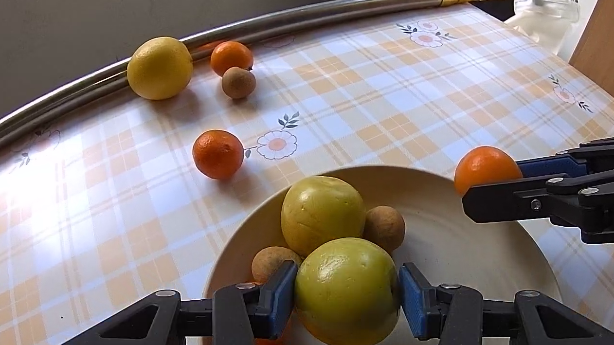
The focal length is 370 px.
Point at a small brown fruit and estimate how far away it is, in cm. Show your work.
Position in the image: (238, 81)
Edge pixels: (233, 99), (242, 68)
Span in pixels = √((242 − 233)² + (99 − 68)²) = 32 px
Physical span ≈ 2.7 cm
Depth = focal length × physical span ÷ span in pixels = 370 × 2.7 ÷ 32 = 31.2 cm
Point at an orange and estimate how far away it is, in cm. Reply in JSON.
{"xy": [487, 165], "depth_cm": 17.3}
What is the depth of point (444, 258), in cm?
21.6
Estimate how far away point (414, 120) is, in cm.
30.0
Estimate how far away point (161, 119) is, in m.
0.280
